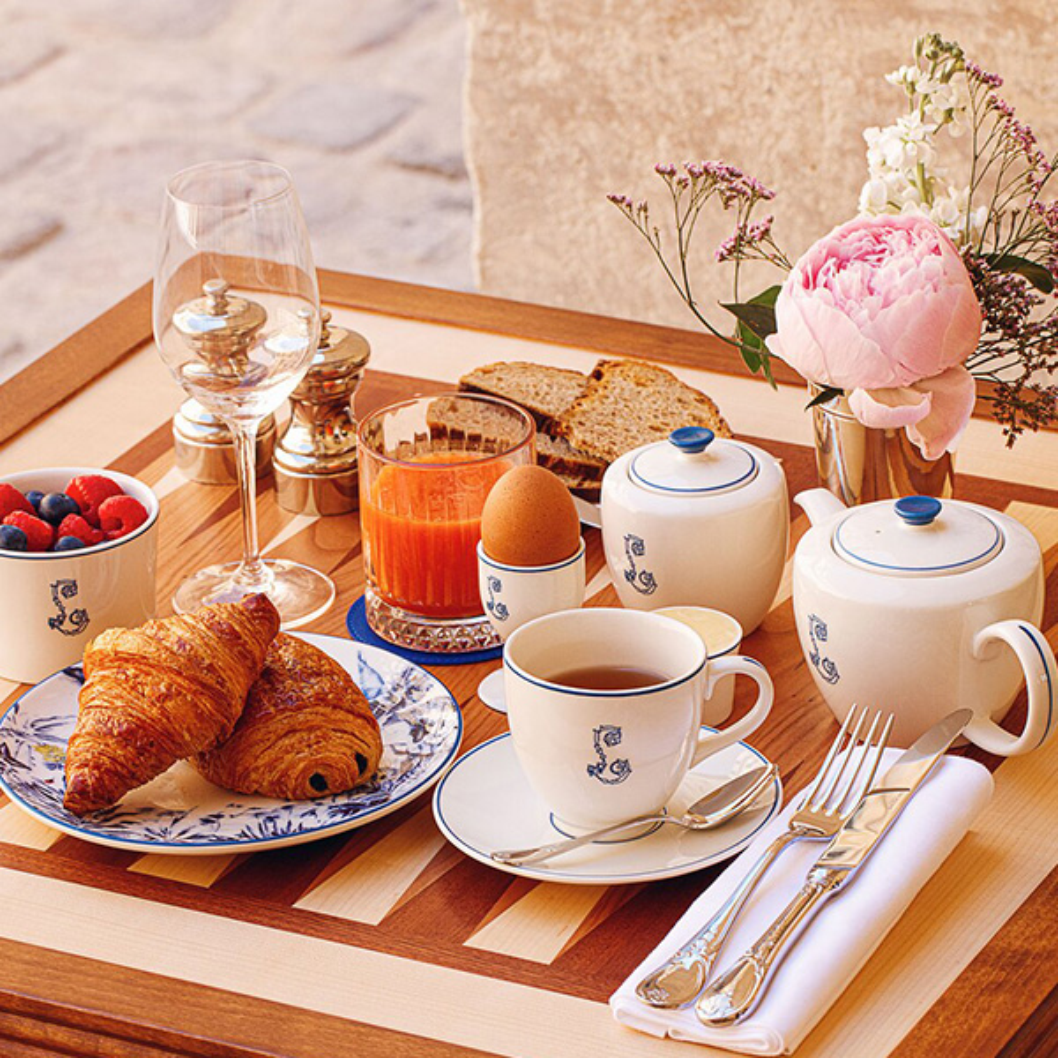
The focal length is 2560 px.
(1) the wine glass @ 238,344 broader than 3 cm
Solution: yep
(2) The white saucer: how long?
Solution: ~13.4 cm
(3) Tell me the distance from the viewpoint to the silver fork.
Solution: ~103.6 cm
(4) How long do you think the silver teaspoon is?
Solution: ~11.9 cm
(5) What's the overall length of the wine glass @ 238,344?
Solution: ~21.7 cm
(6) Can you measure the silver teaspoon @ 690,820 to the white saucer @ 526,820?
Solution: ~6.8 cm
